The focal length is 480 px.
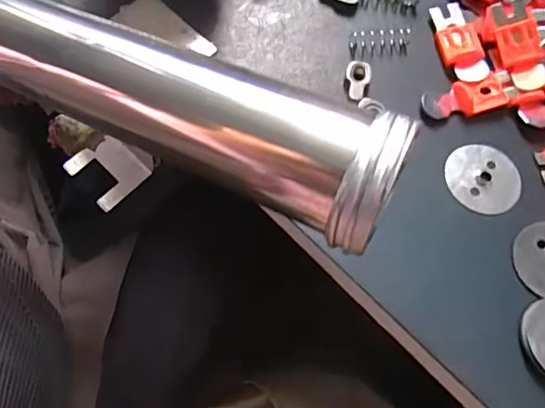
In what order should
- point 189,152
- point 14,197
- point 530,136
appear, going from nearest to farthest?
point 189,152, point 530,136, point 14,197

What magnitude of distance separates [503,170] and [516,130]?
3.1 centimetres

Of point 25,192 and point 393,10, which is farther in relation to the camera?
point 25,192

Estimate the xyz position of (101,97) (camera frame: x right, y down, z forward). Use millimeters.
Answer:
(-81, -51, 216)

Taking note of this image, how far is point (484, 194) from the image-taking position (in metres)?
0.336

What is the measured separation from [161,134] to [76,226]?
0.712 m

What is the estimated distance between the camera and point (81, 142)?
0.917 ft

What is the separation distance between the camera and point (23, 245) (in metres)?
0.427

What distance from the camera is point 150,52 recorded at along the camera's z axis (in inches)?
8.19

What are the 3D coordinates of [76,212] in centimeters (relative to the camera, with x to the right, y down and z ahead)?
(-36.1, 1.7, 84.6)

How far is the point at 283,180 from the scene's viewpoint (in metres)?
0.199

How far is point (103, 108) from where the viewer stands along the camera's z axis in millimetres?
219

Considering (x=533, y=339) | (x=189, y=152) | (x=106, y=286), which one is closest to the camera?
(x=189, y=152)

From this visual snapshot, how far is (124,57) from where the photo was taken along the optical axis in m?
0.211

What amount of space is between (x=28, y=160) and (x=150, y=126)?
0.335 meters

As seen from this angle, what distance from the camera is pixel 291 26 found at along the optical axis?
356 millimetres

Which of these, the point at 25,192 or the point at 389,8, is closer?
the point at 389,8

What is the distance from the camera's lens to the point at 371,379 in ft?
1.917

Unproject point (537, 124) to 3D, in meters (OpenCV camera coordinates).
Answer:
(0.171, -0.055, 0.348)

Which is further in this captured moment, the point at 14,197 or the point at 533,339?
the point at 14,197

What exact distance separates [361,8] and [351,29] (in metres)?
0.024

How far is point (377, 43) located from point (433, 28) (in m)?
0.045

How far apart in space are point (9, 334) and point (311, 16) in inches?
12.78
